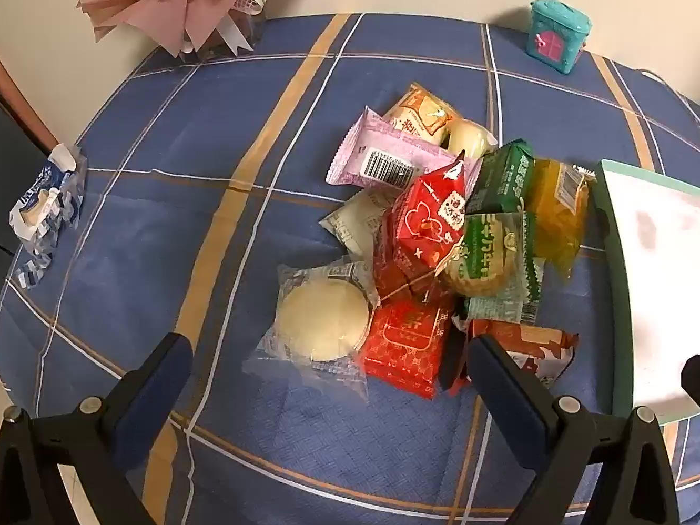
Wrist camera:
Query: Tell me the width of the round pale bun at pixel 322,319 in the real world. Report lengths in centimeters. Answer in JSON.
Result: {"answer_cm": 5}
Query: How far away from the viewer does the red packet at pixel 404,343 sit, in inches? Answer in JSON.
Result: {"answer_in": 8}
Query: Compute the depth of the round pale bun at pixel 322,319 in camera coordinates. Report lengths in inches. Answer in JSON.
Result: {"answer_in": 7}
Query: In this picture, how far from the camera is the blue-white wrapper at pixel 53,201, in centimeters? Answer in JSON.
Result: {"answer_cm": 28}
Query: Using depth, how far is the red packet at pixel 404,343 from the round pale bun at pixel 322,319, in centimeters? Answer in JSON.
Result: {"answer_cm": 6}
